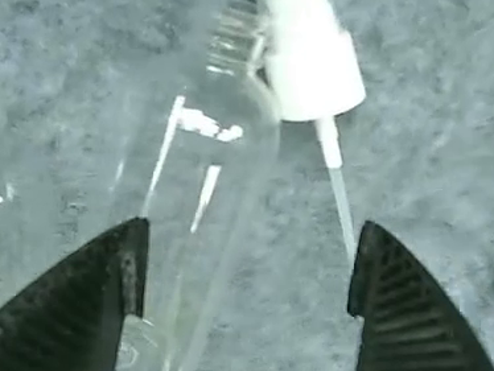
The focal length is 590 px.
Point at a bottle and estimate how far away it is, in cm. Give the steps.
Position in the image: (192, 173)
Opposite edges: (110, 189), (243, 233)
Size in the image = sqrt((243 - 110)**2 + (233 - 189)**2) = 140 px
Actual size ~ 4.2 cm
Depth = focal length * actual size / size in the image = 590 * 4.2 / 140 = 17.7 cm
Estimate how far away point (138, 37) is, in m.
0.157
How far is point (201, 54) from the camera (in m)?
0.159
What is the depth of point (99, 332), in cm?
9.7
